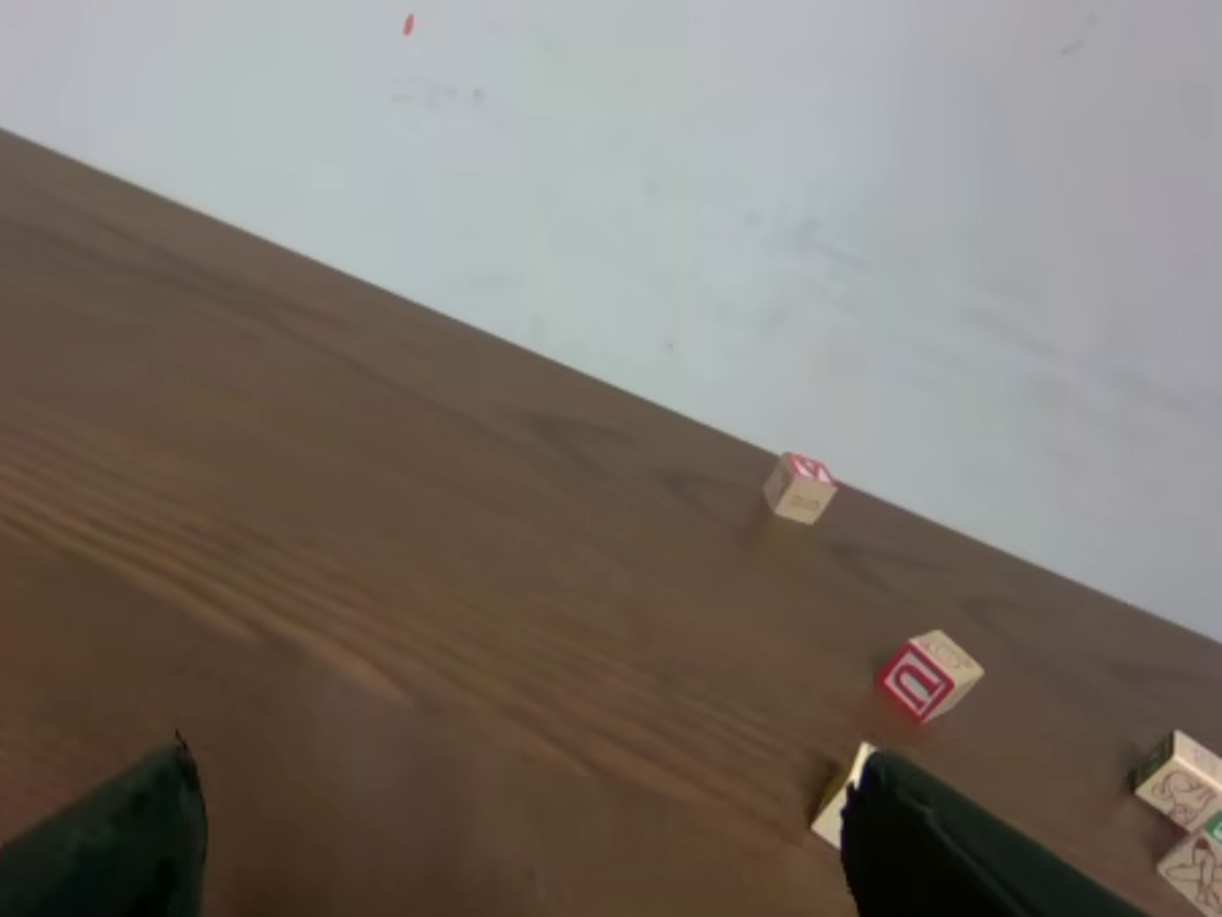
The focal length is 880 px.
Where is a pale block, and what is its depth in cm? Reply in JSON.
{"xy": [1185, 780], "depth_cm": 41.4}
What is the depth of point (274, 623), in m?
0.325
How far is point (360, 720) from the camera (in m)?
0.303
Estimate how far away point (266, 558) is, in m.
0.352
